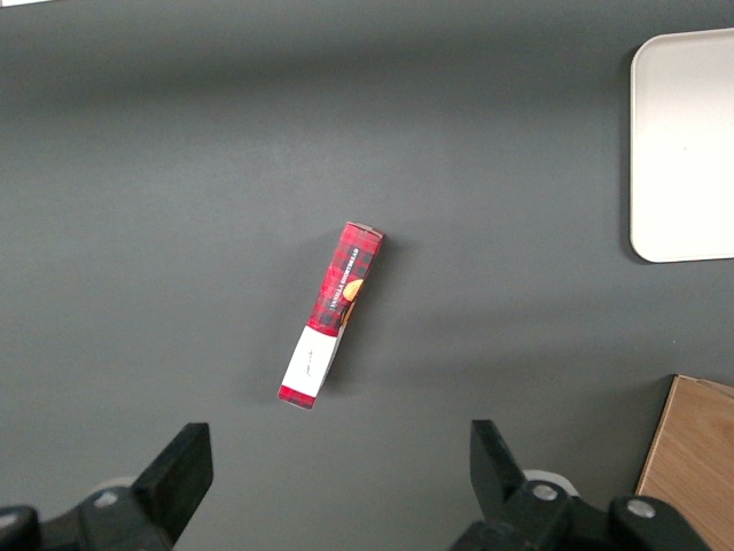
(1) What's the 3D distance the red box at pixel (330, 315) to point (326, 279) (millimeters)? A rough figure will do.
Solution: 40 millimetres
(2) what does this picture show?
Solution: a slim red plaid and white box lies on a plain grey surface, with part of a pale rounded-corner item and a wooden object at the right and black gripper fingers along the bottom.
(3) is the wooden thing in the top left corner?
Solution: no, the wooden thing is in the bottom right corner.
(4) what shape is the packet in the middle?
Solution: a long, thin rectangular box
